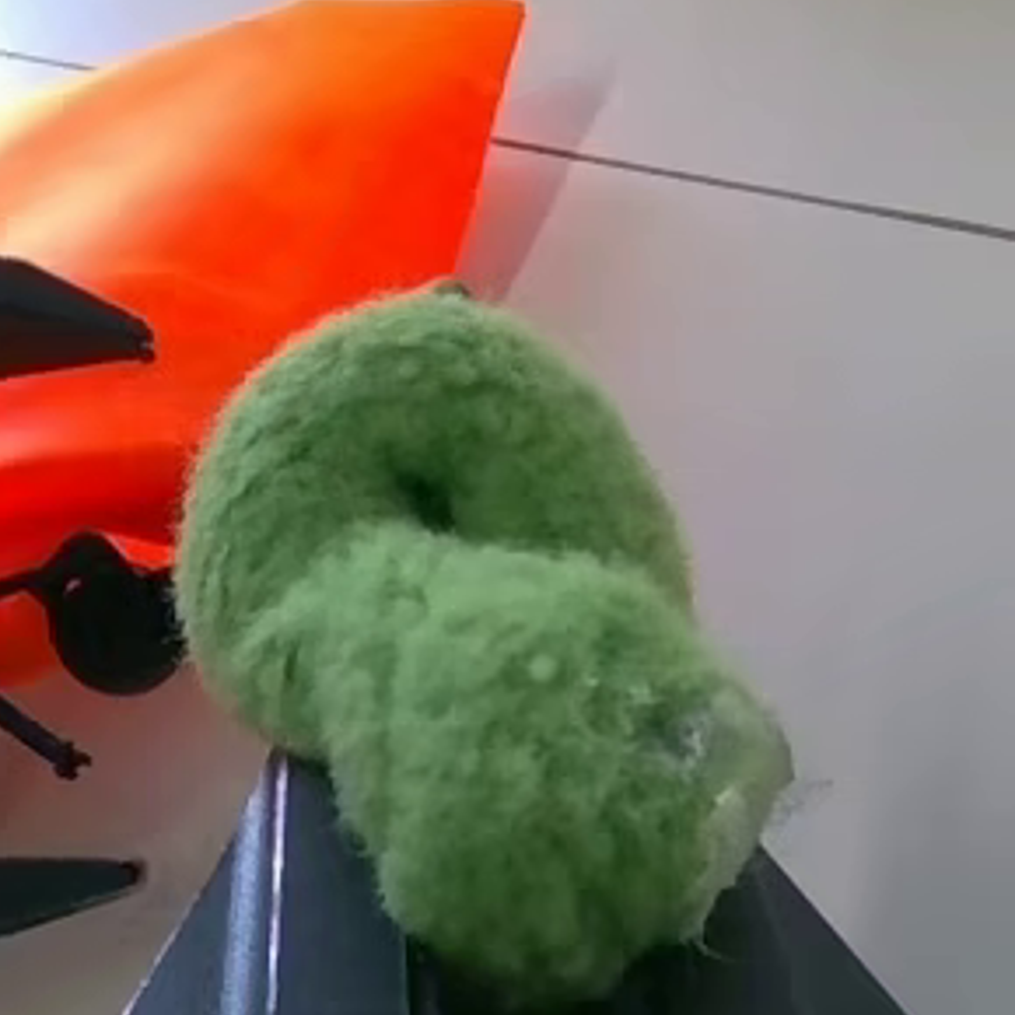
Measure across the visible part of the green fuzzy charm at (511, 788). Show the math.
True span ≈ 2.0 cm
Edge pixels: (365, 846), (750, 695)
Span in the image = sqrt((750 - 365)^2 + (846 - 695)^2) = 414 px
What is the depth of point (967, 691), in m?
0.180
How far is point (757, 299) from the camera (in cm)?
24.4
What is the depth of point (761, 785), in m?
0.066
